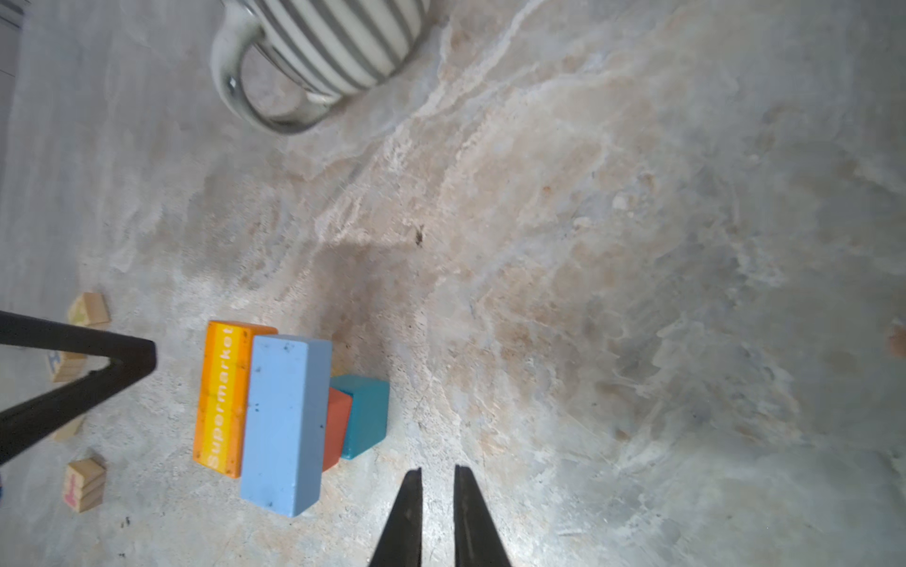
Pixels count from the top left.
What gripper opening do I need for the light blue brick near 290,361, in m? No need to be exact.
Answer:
0.03 m
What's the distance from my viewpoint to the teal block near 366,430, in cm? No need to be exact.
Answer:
15 cm
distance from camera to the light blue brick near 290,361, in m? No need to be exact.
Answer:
0.12 m
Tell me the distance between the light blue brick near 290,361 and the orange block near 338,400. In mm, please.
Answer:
28 mm
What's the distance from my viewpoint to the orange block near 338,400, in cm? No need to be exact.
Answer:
14 cm
